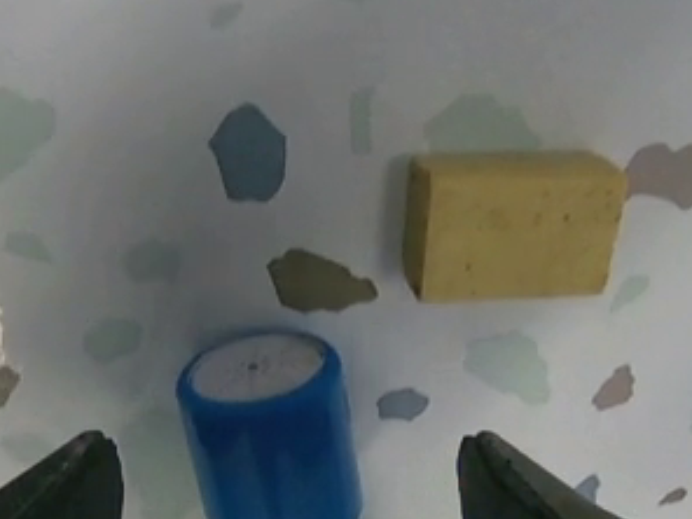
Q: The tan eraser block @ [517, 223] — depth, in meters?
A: 0.145 meters or so.
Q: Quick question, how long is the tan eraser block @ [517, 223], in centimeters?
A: 3.4 centimeters.
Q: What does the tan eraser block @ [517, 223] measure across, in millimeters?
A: About 23 millimeters, judging by the image.
